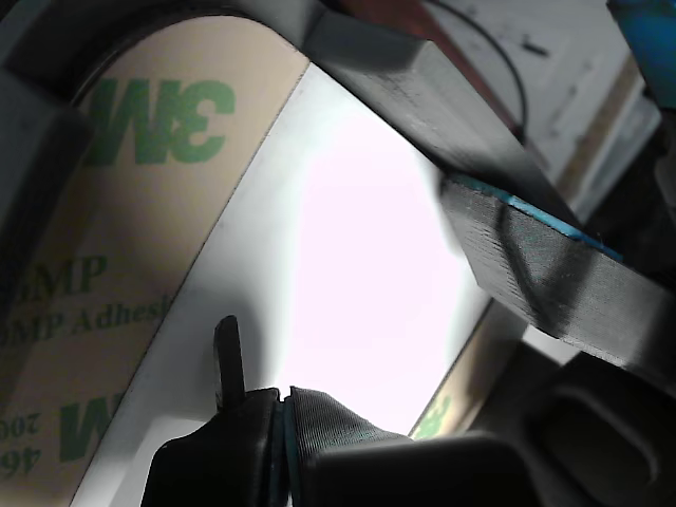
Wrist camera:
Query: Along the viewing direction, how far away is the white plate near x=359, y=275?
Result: approximately 5.6 inches
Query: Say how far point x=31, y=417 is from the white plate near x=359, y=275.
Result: approximately 2.8 inches
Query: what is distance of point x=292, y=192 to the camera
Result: approximately 4.6 inches
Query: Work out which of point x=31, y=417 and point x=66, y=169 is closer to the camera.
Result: point x=66, y=169
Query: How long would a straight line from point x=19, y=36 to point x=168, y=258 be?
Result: approximately 1.6 inches
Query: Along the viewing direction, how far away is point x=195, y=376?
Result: approximately 4.8 inches
